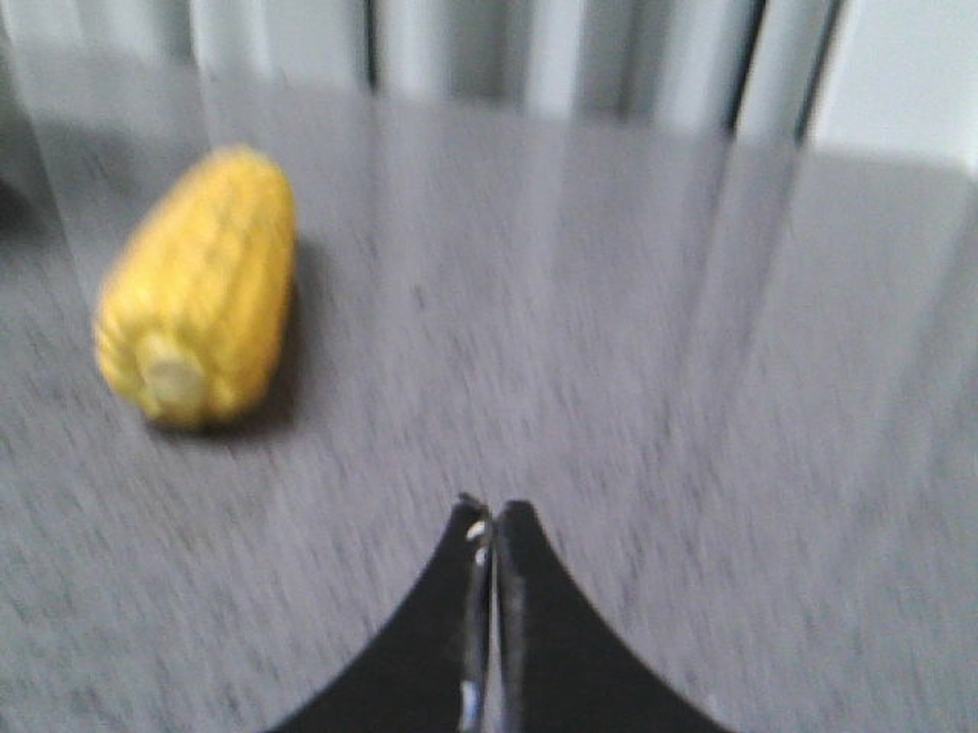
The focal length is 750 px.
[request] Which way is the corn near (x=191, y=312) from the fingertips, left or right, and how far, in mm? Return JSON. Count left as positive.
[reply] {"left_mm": 86}
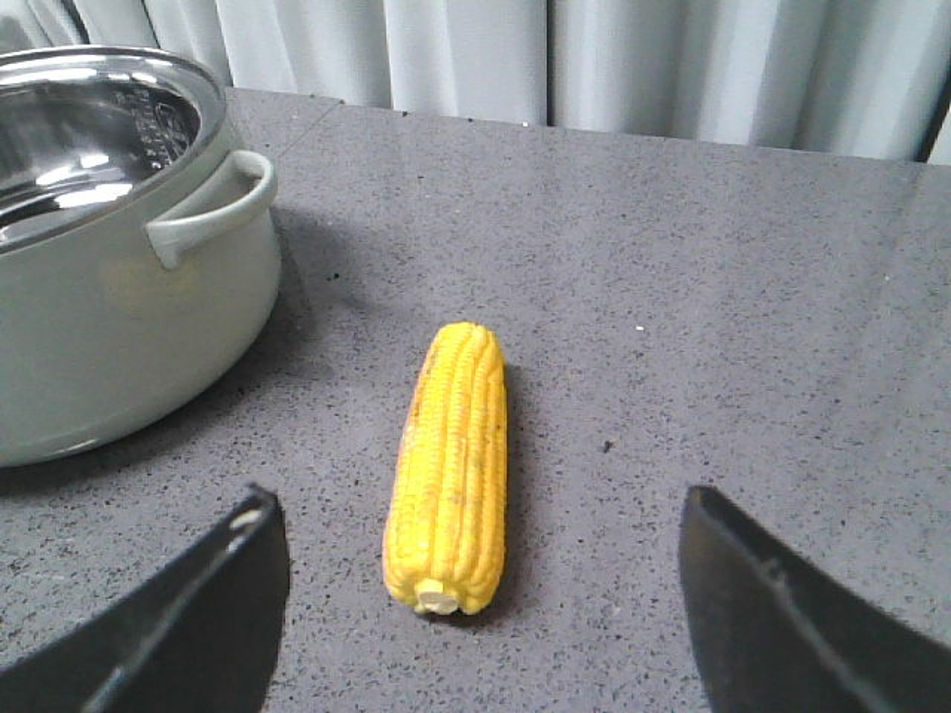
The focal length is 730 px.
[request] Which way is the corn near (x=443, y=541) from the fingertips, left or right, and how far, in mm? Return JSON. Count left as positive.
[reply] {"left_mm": 13}
